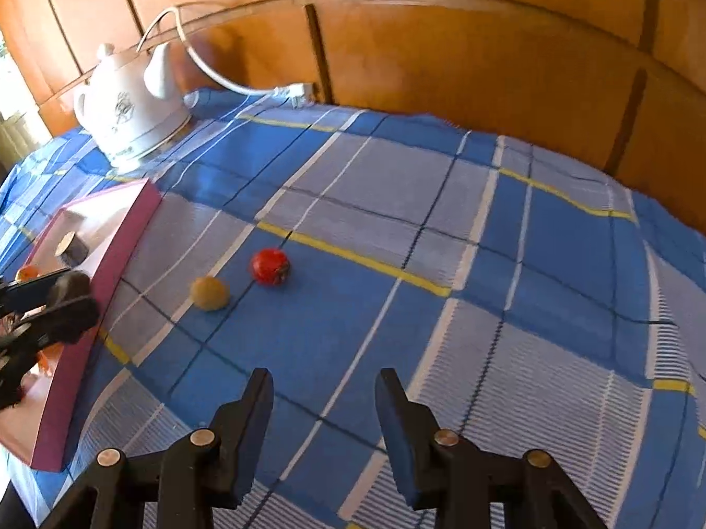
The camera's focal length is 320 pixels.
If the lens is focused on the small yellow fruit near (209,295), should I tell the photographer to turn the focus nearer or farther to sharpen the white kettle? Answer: Farther
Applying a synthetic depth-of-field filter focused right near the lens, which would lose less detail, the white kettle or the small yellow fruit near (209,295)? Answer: The small yellow fruit
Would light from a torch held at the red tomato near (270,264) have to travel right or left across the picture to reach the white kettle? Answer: Left
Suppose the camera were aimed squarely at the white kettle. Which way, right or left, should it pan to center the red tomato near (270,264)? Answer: Right
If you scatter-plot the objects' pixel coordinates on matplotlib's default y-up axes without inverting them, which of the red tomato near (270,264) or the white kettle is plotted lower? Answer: The white kettle
